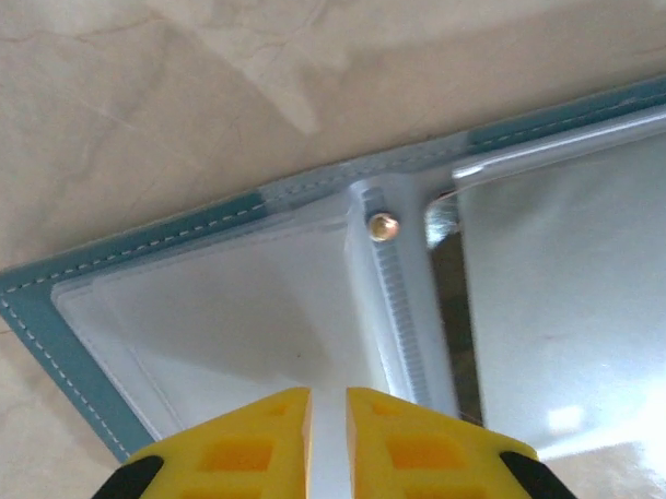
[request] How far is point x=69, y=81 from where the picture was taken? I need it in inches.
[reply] Around 3.0 inches.
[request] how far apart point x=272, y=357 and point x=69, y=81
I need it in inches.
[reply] Around 2.8 inches.
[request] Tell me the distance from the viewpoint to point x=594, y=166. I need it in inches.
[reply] Around 3.4 inches.
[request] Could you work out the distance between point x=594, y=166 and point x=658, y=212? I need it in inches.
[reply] Around 0.8 inches.
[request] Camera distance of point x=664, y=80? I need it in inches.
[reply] Around 3.3 inches.
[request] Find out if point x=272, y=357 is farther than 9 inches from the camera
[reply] Nope.
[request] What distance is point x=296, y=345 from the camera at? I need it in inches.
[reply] Around 4.1 inches.
